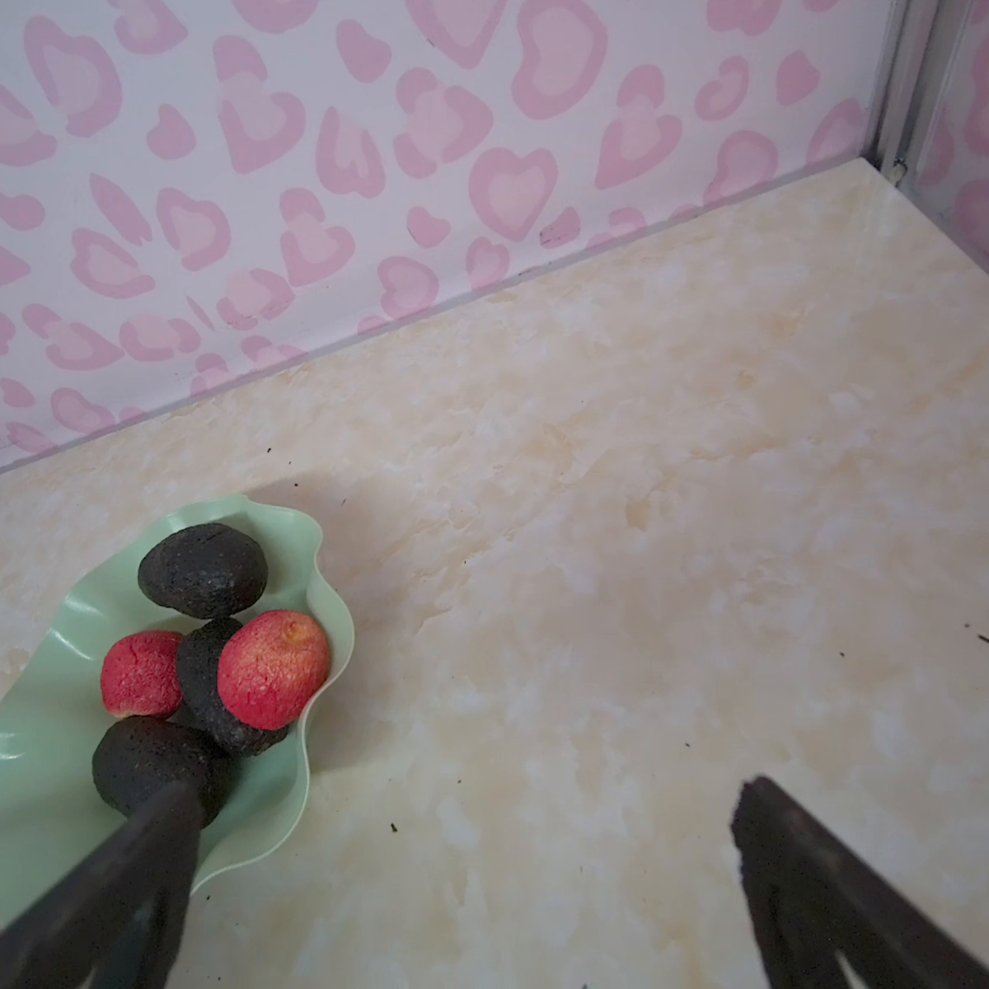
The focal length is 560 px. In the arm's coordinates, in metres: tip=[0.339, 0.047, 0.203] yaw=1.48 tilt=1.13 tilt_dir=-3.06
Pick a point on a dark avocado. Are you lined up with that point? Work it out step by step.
Dark avocado: pixel (206, 568)
Where the gripper would land if lowered straight down: (609, 884)
Error right in the image: about -0.187 m
Error up in the image: about 0.140 m
Image right, in the arm's axes = (cos(yaw), sin(yaw)) = (cos(1.48), sin(1.48)) = (0.091, 0.996)
Image up, in the arm's axes = (-sin(yaw), cos(yaw)) = (-0.996, 0.091)
Move = error right * image right + error up * image up = -0.187 * (0.091, 0.996) + 0.140 * (-0.996, 0.091) = (-0.156, -0.174) m
New position = tip + move = (0.339, 0.047) + (-0.156, -0.174) = (0.183, -0.127) m
Length of the move = sqrt((-0.156)^2 + (-0.174)^2) = 0.234 m
Lined up (within 0.02 m)? 0.234 >= 0.02, so no
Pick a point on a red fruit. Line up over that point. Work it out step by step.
Red fruit: pixel (278, 653)
Where the gripper would land if lowered straight down: (609, 884)
Error right in the image: about -0.141 m
Error up in the image: about 0.092 m
Image right, in the arm's axes = (cos(yaw), sin(yaw)) = (cos(1.48), sin(1.48)) = (0.091, 0.996)
Image up, in the arm's axes = (-sin(yaw), cos(yaw)) = (-0.996, 0.091)
Move = error right * image right + error up * image up = -0.141 * (0.091, 0.996) + 0.092 * (-0.996, 0.091) = (-0.104, -0.132) m
New position = tip + move = (0.339, 0.047) + (-0.104, -0.132) = (0.235, -0.085) m
Length of the move = sqrt((-0.104)^2 + (-0.132)^2) = 0.168 m
Lined up before moving (within 0.02 m)? 0.168 >= 0.02, so no
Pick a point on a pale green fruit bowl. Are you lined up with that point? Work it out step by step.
Pale green fruit bowl: pixel (47, 818)
Where the gripper would land if lowered straight down: (609, 884)
Error right in the image: about -0.289 m
Error up in the image: about 0.034 m
Image right, in the arm's axes = (cos(yaw), sin(yaw)) = (cos(1.48), sin(1.48)) = (0.091, 0.996)
Image up, in the arm's axes = (-sin(yaw), cos(yaw)) = (-0.996, 0.091)
Move = error right * image right + error up * image up = -0.289 * (0.091, 0.996) + 0.034 * (-0.996, 0.091) = (-0.060, -0.285) m
New position = tip + move = (0.339, 0.047) + (-0.060, -0.285) = (0.279, -0.238) m
Length of the move = sqrt((-0.060)^2 + (-0.285)^2) = 0.291 m
Lined up (within 0.02 m)? 0.291 >= 0.02, so no
